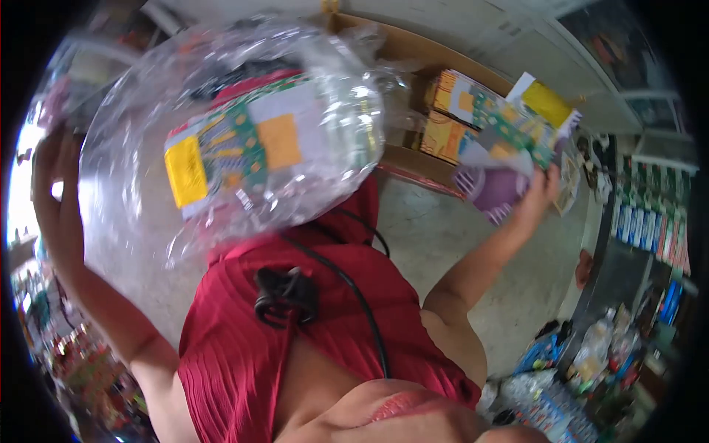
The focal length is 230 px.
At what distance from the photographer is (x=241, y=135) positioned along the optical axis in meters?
0.253

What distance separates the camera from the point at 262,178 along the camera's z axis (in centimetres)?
27.2

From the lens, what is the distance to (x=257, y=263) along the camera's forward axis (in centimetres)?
20.5

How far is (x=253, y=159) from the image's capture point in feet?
0.869

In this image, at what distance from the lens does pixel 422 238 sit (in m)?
0.879

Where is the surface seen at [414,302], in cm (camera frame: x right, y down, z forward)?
(6.6, 8.6, 24.8)

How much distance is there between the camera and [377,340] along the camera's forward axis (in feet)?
0.534

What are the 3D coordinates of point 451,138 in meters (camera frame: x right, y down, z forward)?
(0.320, -0.305, 0.685)

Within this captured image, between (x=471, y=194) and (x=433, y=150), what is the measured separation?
0.359m

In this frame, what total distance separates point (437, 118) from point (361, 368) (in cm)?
74.3

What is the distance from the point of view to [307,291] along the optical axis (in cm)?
17.0

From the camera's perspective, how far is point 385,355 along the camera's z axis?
0.506 feet

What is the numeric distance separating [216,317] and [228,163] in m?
0.202

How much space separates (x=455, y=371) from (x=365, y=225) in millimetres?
375

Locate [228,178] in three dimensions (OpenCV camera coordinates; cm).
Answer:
(-17.5, -6.8, 26.8)

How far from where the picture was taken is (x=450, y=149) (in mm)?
696

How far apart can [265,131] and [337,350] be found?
258 mm
